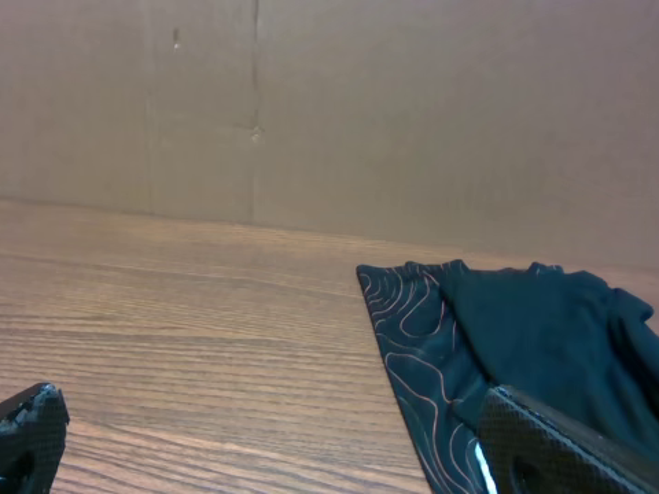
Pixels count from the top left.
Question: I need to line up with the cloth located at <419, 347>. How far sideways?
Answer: Right 13 centimetres

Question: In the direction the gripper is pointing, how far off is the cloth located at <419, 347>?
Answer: 26 centimetres

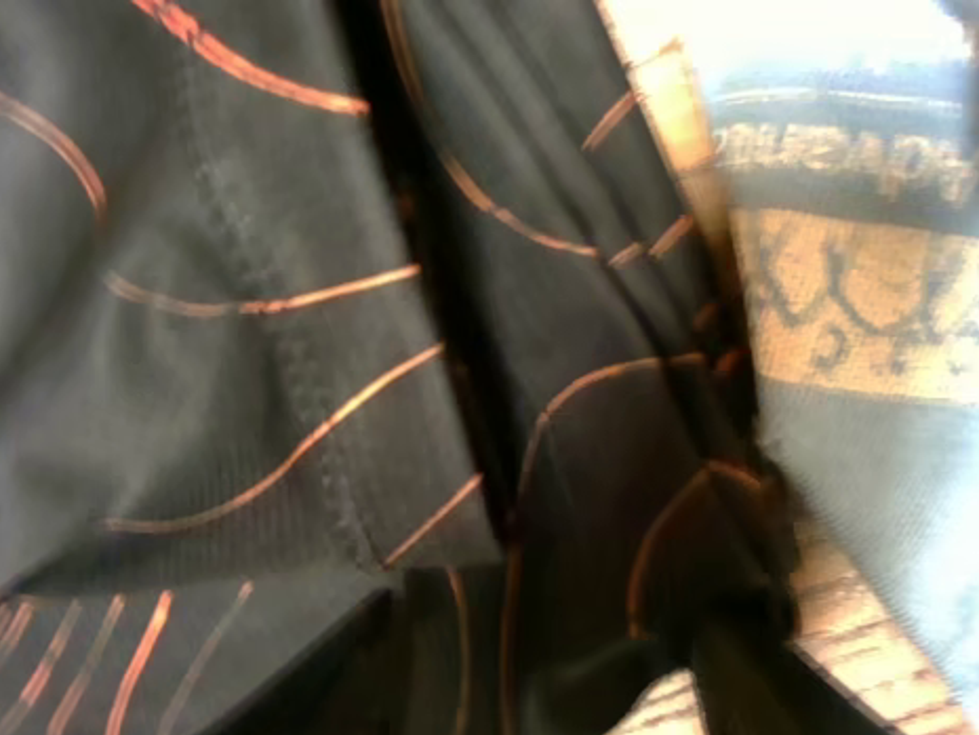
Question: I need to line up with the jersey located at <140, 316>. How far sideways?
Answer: Left 5 centimetres

